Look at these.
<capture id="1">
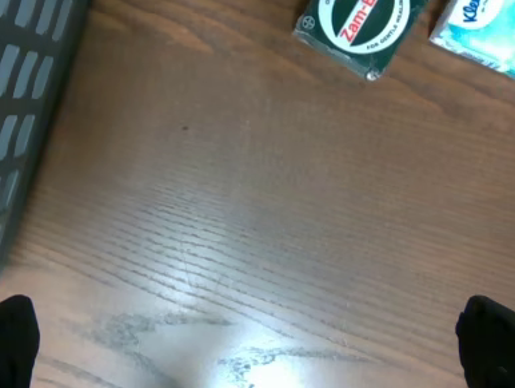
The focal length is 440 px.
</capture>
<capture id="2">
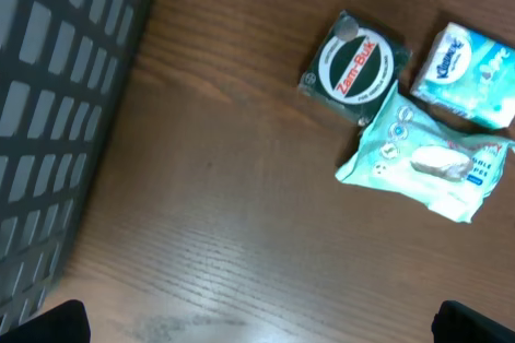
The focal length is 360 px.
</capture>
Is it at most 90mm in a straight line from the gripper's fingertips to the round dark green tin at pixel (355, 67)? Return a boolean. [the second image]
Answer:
False
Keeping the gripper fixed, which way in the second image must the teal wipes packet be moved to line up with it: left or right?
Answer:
Left.
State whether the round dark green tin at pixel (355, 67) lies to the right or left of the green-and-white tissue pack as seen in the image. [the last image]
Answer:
Left.
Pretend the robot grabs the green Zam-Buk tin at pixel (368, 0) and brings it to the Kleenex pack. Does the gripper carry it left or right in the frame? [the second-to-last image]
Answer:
Right.
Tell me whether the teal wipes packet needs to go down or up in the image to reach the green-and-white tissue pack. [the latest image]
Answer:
Up.
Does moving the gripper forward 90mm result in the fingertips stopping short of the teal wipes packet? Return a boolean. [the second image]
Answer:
True
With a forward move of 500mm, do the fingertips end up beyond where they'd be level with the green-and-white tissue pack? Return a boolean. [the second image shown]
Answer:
True
